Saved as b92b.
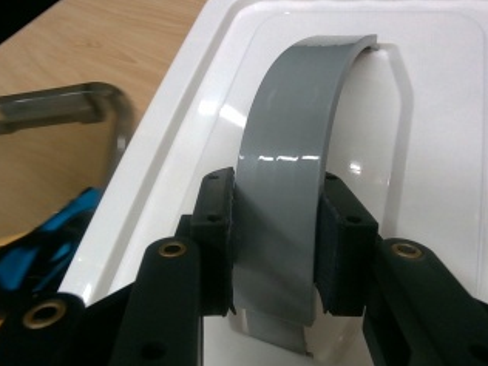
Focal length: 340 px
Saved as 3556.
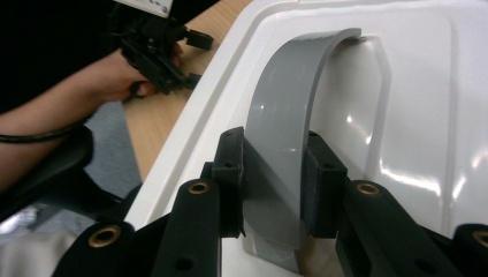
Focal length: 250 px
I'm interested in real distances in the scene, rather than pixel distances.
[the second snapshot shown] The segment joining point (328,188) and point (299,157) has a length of 1.3 cm.
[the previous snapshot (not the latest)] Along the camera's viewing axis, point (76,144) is 36.5 cm out.
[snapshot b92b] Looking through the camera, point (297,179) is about 9.3 cm away.
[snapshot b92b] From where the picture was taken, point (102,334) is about 6.4 cm away.
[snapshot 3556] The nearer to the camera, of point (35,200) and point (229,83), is point (229,83).
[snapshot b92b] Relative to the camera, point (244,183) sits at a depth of 10.1 cm.
